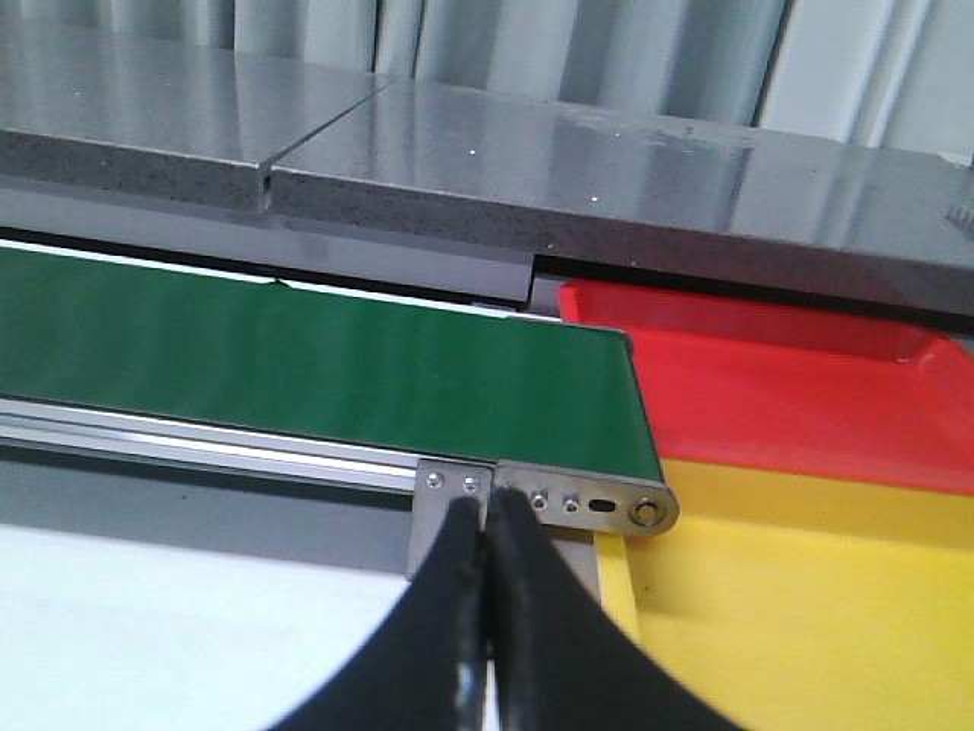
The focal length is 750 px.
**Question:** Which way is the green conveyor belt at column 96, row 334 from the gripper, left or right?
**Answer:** left

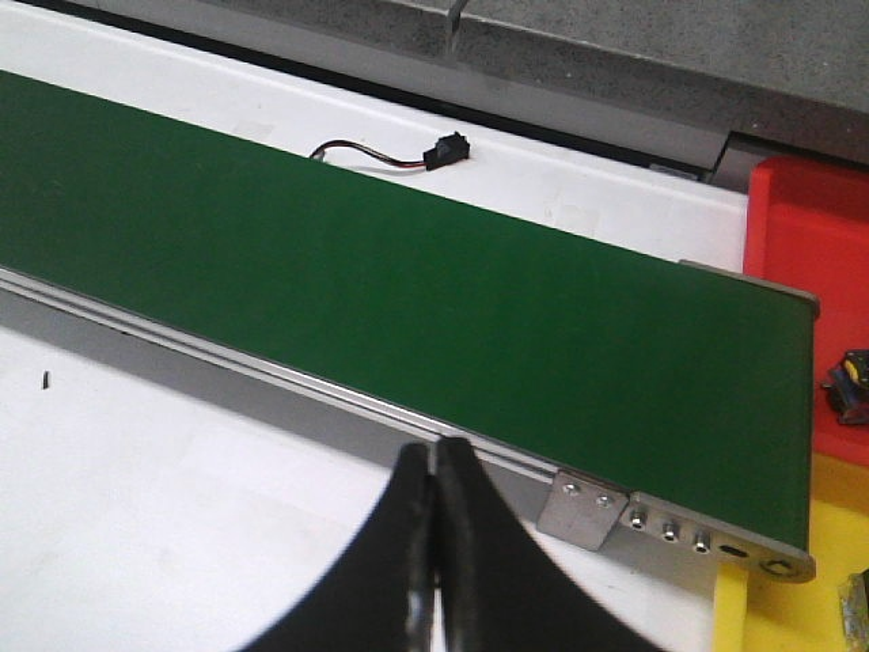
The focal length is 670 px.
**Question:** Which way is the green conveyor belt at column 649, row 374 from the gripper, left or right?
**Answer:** right

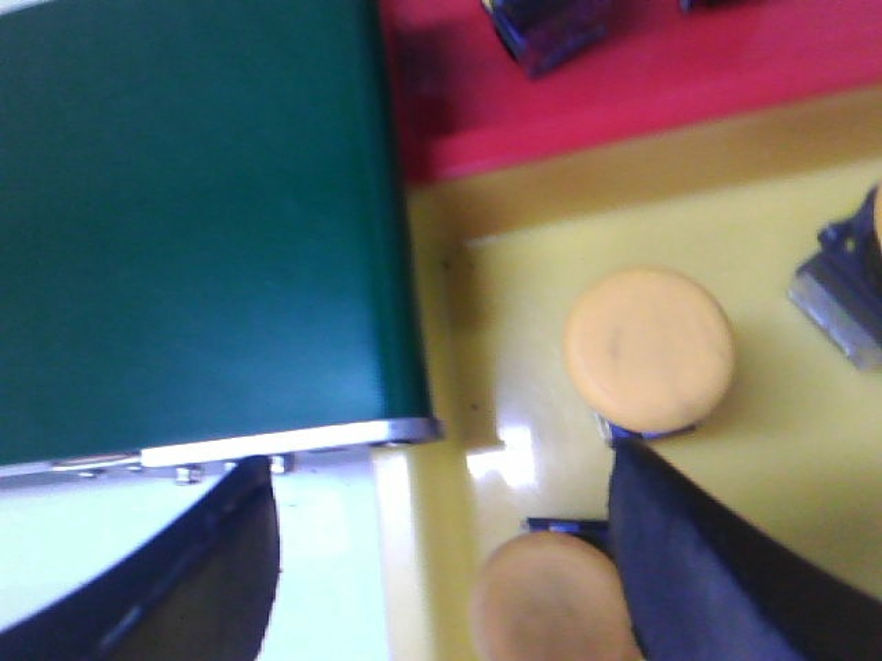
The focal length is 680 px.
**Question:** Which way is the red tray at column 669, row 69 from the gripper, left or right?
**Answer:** right

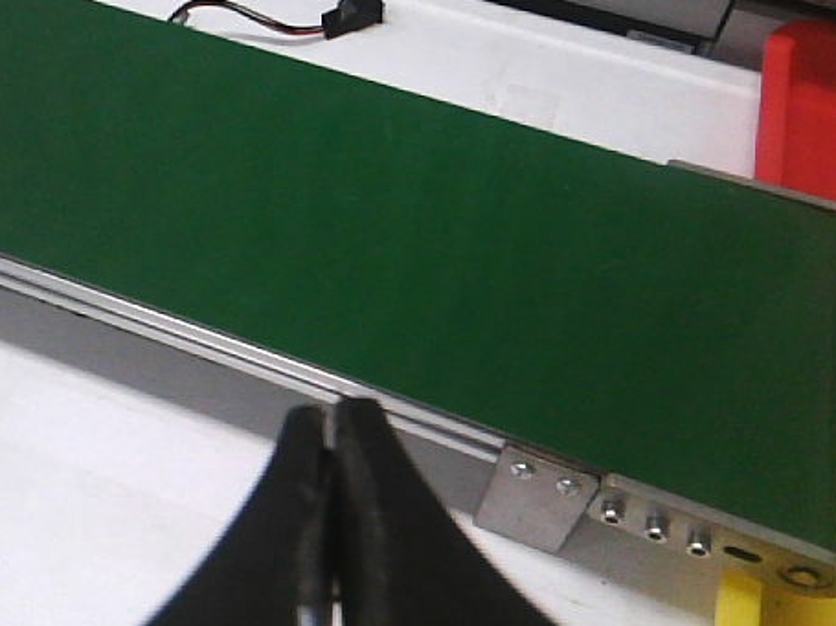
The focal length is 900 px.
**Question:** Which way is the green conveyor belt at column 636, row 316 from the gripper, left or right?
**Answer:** right

